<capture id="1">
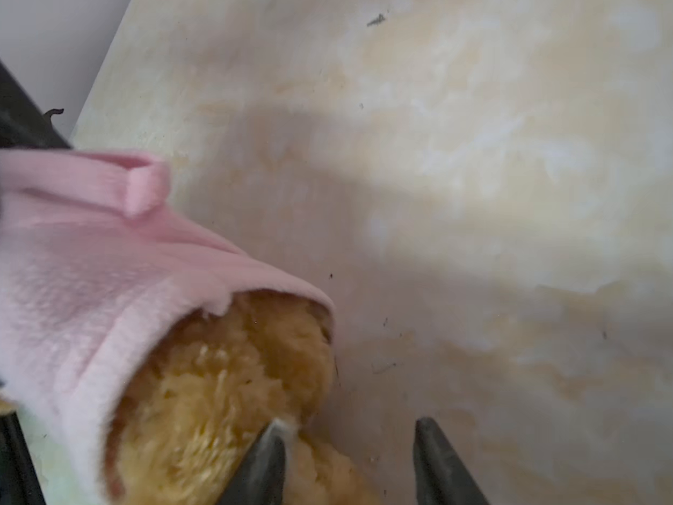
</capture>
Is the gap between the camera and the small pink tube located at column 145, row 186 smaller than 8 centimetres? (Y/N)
N
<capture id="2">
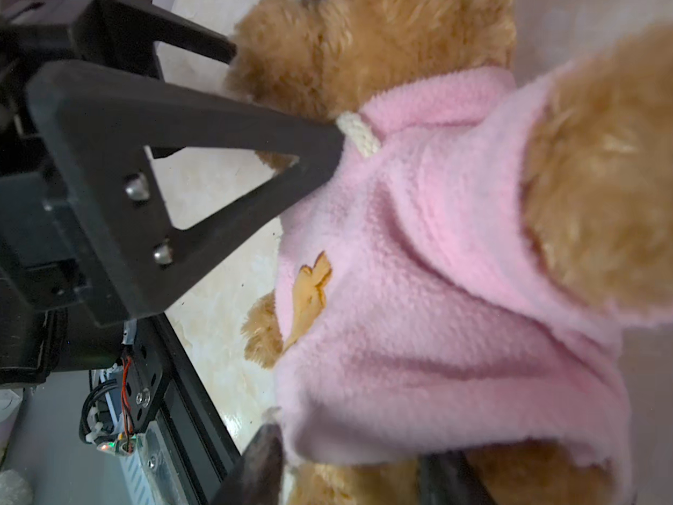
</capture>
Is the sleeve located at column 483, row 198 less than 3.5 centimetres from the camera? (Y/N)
N
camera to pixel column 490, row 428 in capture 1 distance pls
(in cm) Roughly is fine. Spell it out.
fourteen centimetres
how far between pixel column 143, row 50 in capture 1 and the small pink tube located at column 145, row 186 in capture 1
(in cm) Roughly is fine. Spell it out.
forty-five centimetres
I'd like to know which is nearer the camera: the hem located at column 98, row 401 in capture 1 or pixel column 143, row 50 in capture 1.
the hem located at column 98, row 401 in capture 1
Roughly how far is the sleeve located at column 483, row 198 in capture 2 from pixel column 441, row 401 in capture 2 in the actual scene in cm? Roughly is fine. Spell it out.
four centimetres
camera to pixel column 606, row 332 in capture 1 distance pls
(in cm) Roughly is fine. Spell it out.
twelve centimetres
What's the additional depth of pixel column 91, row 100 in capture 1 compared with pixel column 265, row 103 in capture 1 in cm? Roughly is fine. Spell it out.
twenty-six centimetres
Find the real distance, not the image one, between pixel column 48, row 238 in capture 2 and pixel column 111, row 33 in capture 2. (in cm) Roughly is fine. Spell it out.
ten centimetres
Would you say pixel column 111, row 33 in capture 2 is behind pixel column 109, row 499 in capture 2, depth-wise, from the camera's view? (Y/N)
N
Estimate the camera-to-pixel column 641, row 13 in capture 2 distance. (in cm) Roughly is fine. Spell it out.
fourteen centimetres
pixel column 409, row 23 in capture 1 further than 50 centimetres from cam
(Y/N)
N
